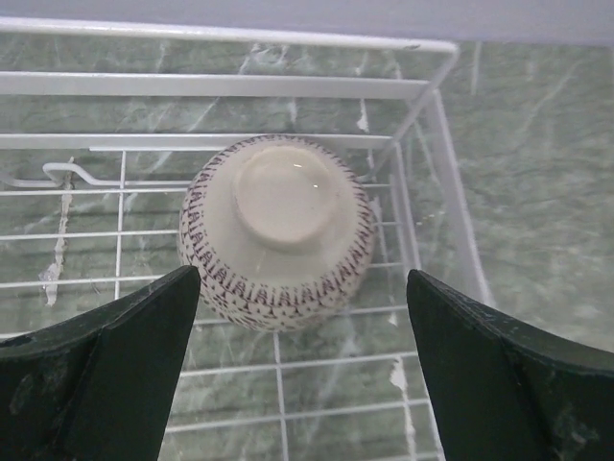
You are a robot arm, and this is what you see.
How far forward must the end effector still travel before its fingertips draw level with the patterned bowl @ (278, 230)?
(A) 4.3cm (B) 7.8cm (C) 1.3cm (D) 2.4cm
(D) 2.4cm
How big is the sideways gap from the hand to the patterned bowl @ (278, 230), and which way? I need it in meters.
Left by 0.014m
